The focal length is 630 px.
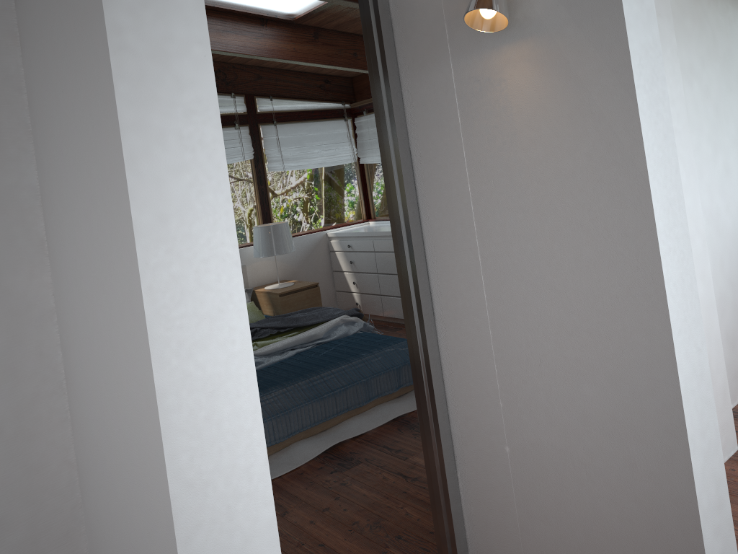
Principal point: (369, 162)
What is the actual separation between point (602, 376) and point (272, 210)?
5111mm

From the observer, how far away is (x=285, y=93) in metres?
6.73

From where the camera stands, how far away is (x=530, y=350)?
1.75 metres

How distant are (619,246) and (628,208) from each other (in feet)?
0.32

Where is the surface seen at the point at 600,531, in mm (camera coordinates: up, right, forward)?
(-960, 603, 1636)

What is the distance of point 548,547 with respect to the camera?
5.82ft

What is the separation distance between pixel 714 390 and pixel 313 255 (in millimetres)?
4351

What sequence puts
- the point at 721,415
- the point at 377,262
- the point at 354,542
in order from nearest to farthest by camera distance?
the point at 354,542
the point at 721,415
the point at 377,262

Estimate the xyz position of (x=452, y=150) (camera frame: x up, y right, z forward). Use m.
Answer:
(0.04, 0.25, 1.90)

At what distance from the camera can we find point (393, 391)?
3911 millimetres

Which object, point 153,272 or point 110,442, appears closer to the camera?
point 153,272

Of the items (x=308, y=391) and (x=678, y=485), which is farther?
(x=308, y=391)

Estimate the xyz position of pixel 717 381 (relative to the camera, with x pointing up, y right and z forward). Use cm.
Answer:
(-95, 151, 273)

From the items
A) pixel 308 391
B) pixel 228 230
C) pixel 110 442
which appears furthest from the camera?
pixel 308 391

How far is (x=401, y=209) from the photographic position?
2.03m

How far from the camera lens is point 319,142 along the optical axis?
6862mm

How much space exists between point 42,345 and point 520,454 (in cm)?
131

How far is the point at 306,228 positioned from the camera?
6.68 metres

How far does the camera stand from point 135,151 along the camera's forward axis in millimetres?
899

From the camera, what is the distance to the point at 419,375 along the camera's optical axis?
80.2 inches

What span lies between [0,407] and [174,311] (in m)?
0.60

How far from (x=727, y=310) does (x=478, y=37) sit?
7.98 ft

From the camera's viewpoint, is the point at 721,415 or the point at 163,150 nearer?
the point at 163,150
